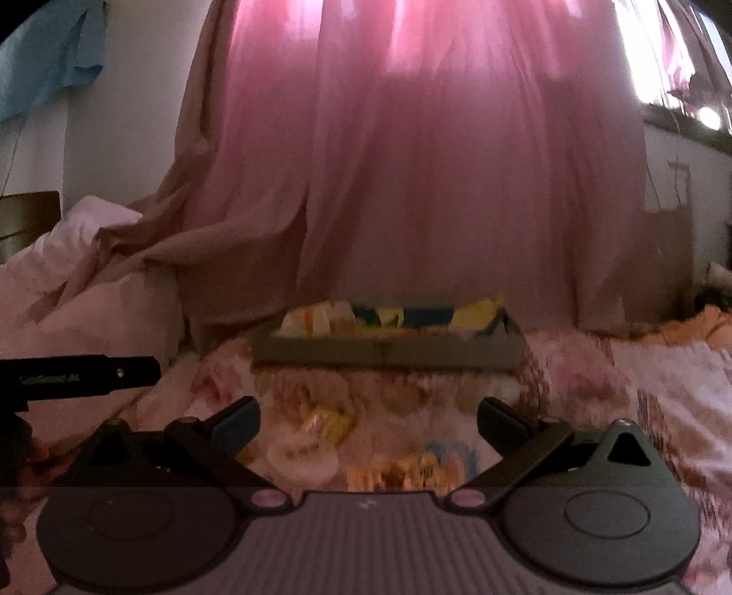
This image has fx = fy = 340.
Seen from the camera, the point at (272, 80) lies at a depth of 56.6 cm.
Of the point at (399, 436) and the point at (587, 181), the one with the larger depth is the point at (587, 181).
Weighing the point at (190, 305) against the point at (444, 392) for camera distance, the nearer is the point at (444, 392).
The z-distance from the camera to the point at (350, 374) is 41.1 cm.
The real-world distance between the point at (272, 80) and the point at (469, 288) is approximately 60.3 cm.
